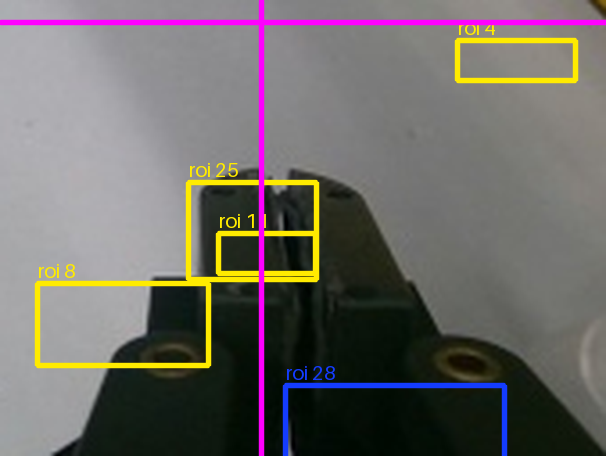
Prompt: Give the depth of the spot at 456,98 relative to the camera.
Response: It's about 217 millimetres away.

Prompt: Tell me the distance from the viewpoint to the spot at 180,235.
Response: Looks like 204 millimetres.

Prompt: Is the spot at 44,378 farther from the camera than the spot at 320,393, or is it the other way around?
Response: I think the spot at 44,378.

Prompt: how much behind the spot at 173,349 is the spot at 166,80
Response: Estimated 144 millimetres.

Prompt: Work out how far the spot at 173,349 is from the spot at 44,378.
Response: approx 134 millimetres

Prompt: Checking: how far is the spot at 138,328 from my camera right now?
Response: Maybe 196 millimetres.

